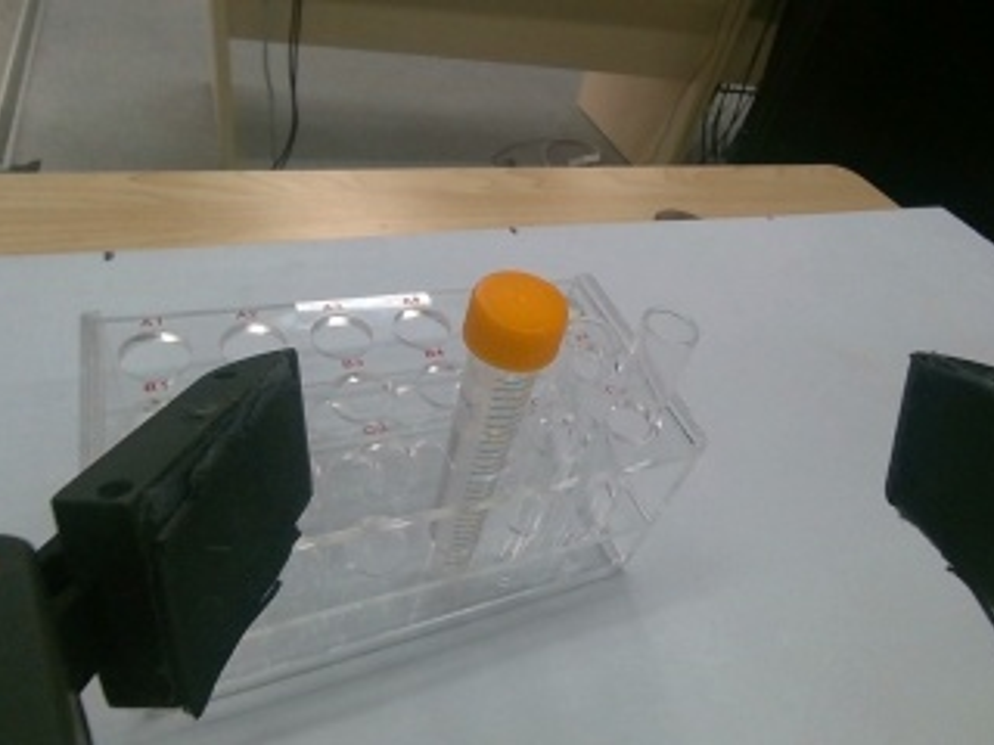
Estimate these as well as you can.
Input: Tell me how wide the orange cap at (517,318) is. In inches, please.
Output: 0.8 in
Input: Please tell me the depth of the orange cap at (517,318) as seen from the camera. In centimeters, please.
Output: 13.6 cm
